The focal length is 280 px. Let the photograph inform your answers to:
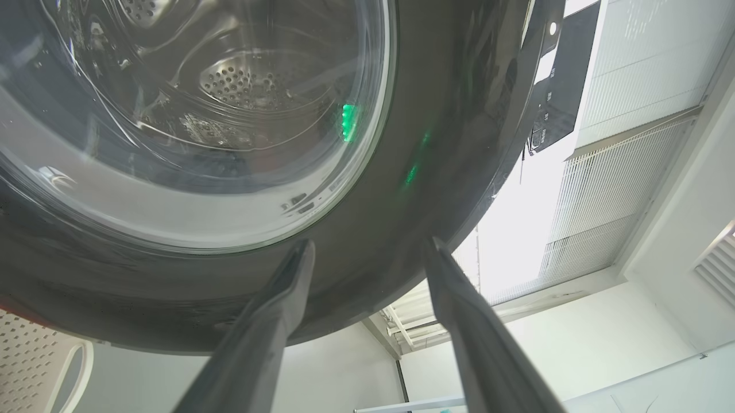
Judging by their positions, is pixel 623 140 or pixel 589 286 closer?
pixel 623 140

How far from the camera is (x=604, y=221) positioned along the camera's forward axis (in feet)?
6.968

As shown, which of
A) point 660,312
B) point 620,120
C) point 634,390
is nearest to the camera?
point 634,390

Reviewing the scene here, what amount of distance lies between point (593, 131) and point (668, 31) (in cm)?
55.3

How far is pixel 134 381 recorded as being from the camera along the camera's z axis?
0.538 m

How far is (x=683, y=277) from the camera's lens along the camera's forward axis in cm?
206.5

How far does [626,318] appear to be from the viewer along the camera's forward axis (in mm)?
2331

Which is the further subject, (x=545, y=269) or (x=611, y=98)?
(x=545, y=269)

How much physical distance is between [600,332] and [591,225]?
0.971 m

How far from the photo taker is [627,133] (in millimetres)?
1633

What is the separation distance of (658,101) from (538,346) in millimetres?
1992

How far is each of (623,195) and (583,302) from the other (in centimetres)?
108.8

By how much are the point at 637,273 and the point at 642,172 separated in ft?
3.744

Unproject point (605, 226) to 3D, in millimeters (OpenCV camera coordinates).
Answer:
(1871, 32, 2171)

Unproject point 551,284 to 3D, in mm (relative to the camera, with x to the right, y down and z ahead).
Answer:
(1715, 594, 2613)

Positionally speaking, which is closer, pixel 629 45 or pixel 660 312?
pixel 629 45

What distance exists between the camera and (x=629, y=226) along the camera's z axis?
2.222 m

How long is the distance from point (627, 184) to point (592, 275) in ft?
3.598

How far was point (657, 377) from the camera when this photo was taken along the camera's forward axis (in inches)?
43.00

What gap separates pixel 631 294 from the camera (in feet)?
8.012

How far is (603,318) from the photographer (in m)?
2.392

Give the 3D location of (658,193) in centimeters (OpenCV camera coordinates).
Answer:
(216.8, -22.2, 200.7)

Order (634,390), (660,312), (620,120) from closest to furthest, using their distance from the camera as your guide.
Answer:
1. (634,390)
2. (620,120)
3. (660,312)
